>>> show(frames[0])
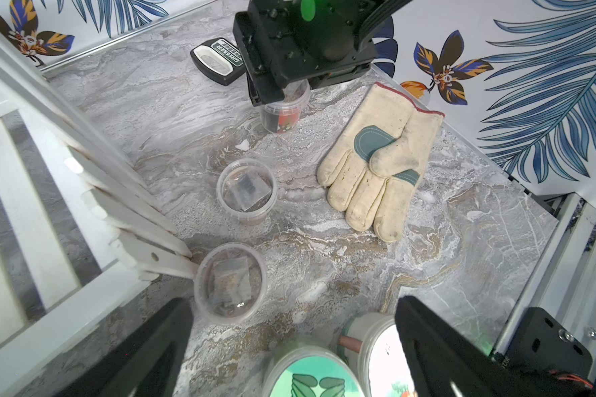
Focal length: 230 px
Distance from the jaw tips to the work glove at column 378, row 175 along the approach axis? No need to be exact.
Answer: 238 mm
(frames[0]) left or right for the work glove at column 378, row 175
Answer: Right
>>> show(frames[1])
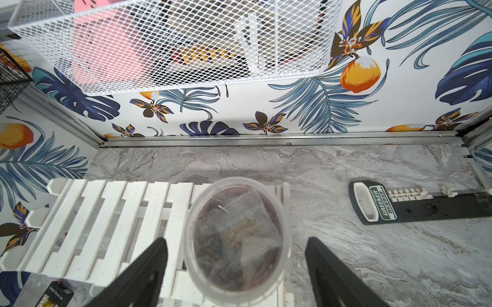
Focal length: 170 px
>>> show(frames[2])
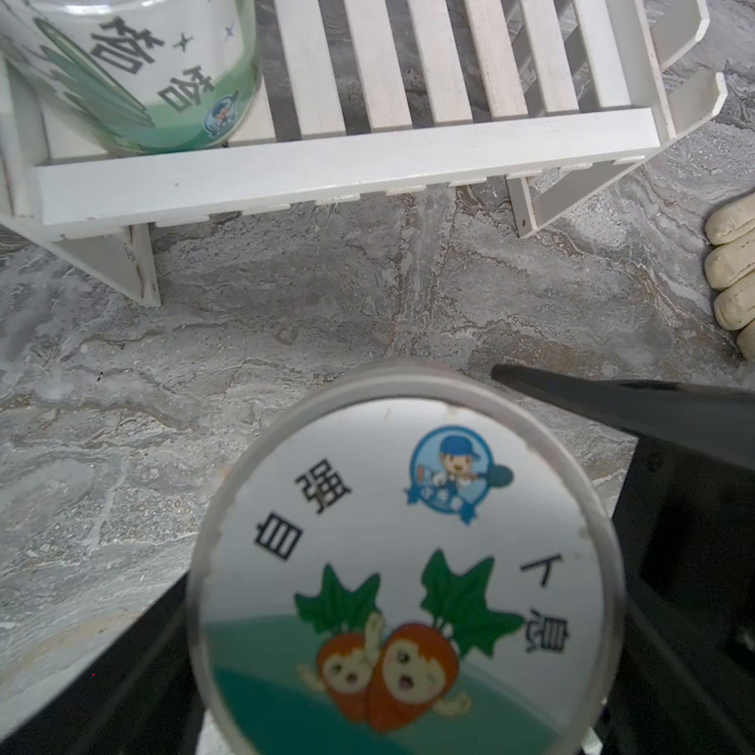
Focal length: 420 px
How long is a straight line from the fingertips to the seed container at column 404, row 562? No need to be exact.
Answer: 24 mm
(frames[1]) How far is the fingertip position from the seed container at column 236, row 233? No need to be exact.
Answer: 12 mm
